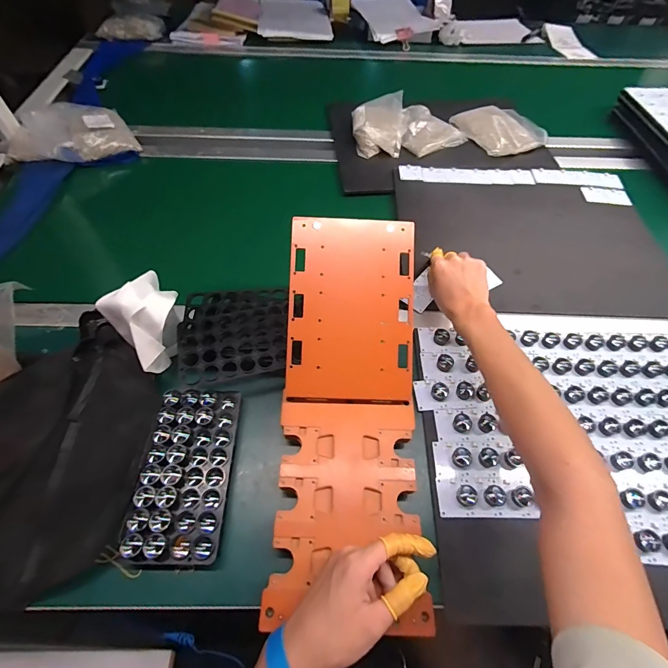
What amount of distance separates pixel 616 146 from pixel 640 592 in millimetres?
1011

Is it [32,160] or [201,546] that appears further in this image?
[32,160]

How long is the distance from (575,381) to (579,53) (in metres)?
1.225

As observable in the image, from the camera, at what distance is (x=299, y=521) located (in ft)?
1.296

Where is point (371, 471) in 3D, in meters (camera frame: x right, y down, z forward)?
(0.045, 0.162, 0.426)

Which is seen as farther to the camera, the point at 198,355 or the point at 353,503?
the point at 198,355

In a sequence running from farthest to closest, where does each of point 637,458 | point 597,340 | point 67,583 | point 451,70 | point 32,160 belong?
point 451,70, point 32,160, point 597,340, point 637,458, point 67,583

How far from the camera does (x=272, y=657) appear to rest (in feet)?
1.015

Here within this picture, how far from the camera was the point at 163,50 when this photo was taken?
107.7 cm

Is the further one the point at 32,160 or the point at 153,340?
the point at 32,160

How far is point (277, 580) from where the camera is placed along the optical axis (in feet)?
1.209

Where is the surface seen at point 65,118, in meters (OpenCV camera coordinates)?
(-0.590, -0.474, 0.792)

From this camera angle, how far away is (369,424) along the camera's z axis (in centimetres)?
45.2

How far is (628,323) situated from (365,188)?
1.719 feet

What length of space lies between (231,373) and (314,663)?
0.980ft

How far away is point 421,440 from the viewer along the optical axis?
0.477 meters

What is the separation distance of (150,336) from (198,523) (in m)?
0.229

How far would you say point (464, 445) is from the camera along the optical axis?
1.538 feet

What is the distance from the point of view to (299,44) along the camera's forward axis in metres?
1.114

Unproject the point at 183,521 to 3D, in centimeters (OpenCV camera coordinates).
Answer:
(-16.7, 20.9, 40.0)

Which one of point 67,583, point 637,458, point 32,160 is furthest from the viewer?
point 32,160

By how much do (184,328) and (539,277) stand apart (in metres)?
0.771

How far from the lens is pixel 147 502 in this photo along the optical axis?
0.400 meters
